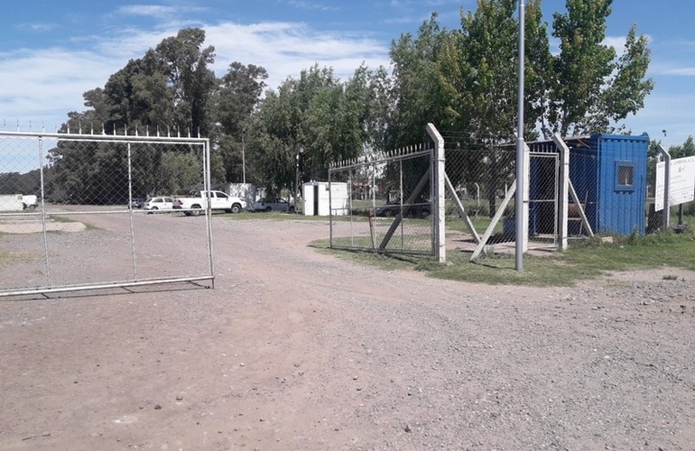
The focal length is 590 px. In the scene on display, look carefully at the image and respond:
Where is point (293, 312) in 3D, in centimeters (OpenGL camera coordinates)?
(-74, -120, -823)

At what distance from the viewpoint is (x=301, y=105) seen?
48.9 meters

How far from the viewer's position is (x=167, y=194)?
1512 cm

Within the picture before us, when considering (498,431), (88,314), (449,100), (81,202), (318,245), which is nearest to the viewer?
(498,431)

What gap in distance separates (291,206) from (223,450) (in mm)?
49967

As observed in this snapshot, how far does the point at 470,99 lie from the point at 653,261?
17.7 m

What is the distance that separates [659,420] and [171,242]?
637 inches

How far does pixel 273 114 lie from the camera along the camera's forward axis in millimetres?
49125

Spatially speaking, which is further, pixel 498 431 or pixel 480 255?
pixel 480 255

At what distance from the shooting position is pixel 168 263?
42.9ft

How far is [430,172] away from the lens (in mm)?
12836

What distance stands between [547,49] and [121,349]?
91.6ft

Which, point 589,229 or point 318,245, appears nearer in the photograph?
point 589,229

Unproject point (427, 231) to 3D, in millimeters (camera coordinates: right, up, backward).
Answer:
(2903, -213, -21625)

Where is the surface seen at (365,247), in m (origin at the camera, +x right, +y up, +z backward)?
(0.47, -0.59, -15.90)

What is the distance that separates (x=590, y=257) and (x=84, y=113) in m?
70.2

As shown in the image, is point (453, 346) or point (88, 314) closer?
point (453, 346)

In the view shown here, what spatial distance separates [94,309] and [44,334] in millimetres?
1290

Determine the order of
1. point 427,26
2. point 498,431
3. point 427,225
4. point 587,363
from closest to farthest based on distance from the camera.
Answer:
1. point 498,431
2. point 587,363
3. point 427,225
4. point 427,26

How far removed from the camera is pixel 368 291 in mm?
10039

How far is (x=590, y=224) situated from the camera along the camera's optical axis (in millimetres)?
16141

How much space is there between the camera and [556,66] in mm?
29453

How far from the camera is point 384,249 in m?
14.9
